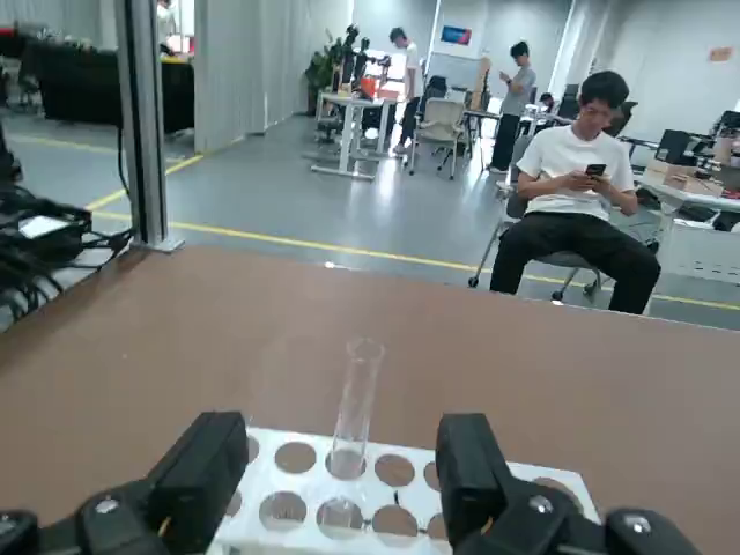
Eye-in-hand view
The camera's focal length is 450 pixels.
Question: camera to the grey floor @ x=289, y=202 distance pls
Tell me briefly.
Answer: The grey floor @ x=289, y=202 has a depth from the camera of 3.51 m.

Question: camera to the surface at x=49, y=429 distance pls
Tell me briefly.
Answer: The surface at x=49, y=429 has a depth from the camera of 0.36 m.

Question: camera to the seated person @ x=571, y=195 distance pls
Tell me briefly.
Answer: The seated person @ x=571, y=195 has a depth from the camera of 2.00 m.

Question: camera to the brown table @ x=139, y=335 distance pls
Tell me briefly.
Answer: The brown table @ x=139, y=335 has a depth from the camera of 0.49 m.

Question: camera to the surface at x=278, y=117 distance pls
Tell me briefly.
Answer: The surface at x=278, y=117 has a depth from the camera of 6.45 m.

Question: camera to the surface at x=200, y=72 distance pls
Tell me briefly.
Answer: The surface at x=200, y=72 has a depth from the camera of 4.30 m.

Question: Can you tell how far the surface at x=652, y=183 is from the camera? Tell me briefly.
Answer: Along the camera's viewing axis, the surface at x=652, y=183 is 2.23 m out.

